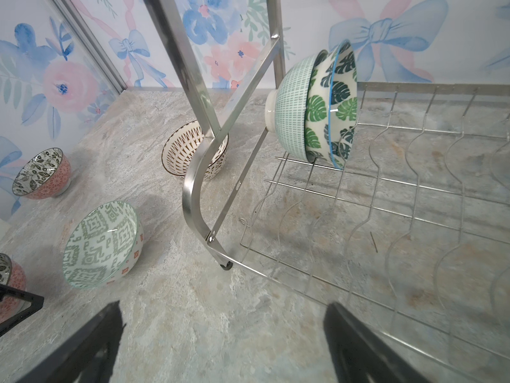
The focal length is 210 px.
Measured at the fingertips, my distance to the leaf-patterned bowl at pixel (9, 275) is 0.398 meters.
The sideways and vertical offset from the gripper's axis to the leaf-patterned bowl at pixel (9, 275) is 0.318 meters to the left and 0.162 meters down.
